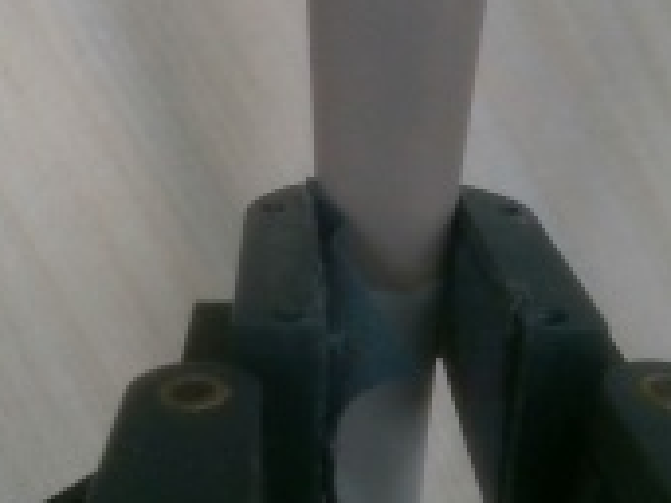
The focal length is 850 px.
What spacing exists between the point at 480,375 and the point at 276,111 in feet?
0.297

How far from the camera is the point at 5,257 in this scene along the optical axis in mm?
154

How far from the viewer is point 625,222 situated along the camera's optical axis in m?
0.183

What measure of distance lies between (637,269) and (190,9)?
107 mm

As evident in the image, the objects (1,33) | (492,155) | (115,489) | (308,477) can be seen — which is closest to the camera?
(115,489)

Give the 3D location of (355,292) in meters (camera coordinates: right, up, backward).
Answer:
(0.002, -0.005, -0.097)

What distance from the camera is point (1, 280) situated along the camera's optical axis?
0.506 ft

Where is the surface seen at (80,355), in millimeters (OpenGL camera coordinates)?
(-48, -19, -158)

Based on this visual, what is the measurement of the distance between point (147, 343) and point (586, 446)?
10.1 cm

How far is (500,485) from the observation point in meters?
0.082

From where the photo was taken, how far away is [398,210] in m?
0.091

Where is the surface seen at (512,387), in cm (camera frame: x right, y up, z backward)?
(1.6, -1.2, -7.9)

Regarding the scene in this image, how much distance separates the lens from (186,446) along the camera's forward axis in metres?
0.065

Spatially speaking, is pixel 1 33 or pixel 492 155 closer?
pixel 1 33

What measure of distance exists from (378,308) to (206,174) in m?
0.075

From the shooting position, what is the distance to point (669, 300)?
185 mm

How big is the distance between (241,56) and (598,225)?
0.082 m

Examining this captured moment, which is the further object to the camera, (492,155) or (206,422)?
(492,155)

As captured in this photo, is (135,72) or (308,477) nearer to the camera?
(308,477)

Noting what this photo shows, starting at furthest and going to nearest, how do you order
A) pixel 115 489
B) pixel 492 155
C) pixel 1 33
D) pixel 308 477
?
pixel 492 155 > pixel 1 33 > pixel 308 477 > pixel 115 489

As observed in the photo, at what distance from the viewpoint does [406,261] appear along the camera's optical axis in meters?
0.095

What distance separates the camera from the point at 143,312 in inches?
6.30
